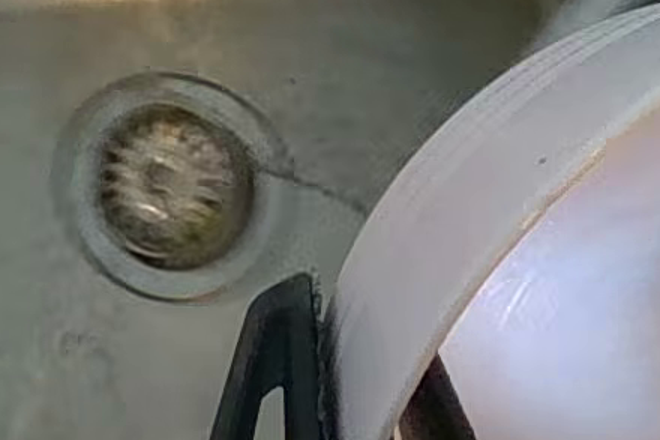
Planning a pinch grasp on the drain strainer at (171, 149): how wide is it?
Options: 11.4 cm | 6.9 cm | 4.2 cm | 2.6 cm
11.4 cm
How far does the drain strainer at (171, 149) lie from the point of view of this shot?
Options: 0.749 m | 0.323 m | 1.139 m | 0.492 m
0.492 m
